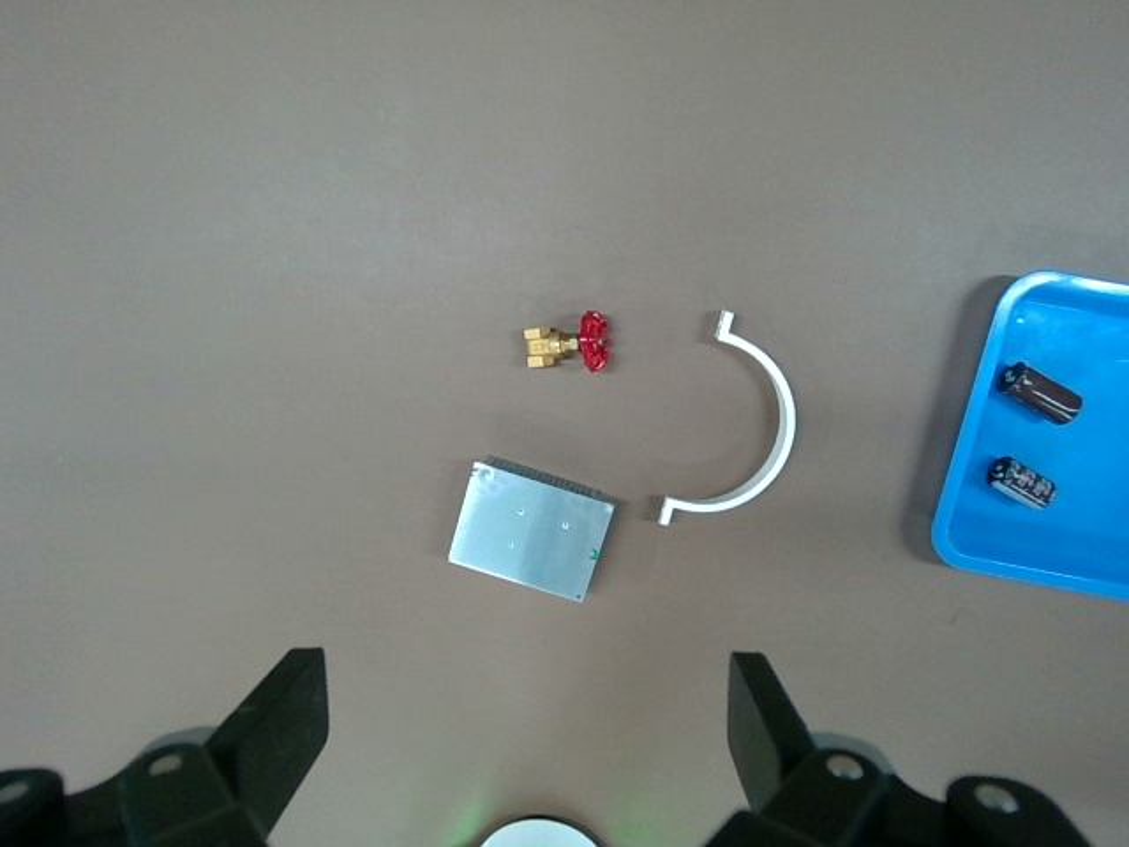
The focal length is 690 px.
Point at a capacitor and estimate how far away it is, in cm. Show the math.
Pixel: (1022, 482)
Edges: (991, 465), (1050, 500)
Span in pixels = sqrt((1050 - 991)^2 + (500 - 465)^2) = 69 px
Actual span: about 5.6 cm
Distance = focal length * actual span / span in pixels = 690 * 5.6 / 69 = 56.0 cm
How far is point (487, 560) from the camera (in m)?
0.624
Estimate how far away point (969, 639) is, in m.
0.650
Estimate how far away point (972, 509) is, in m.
0.624
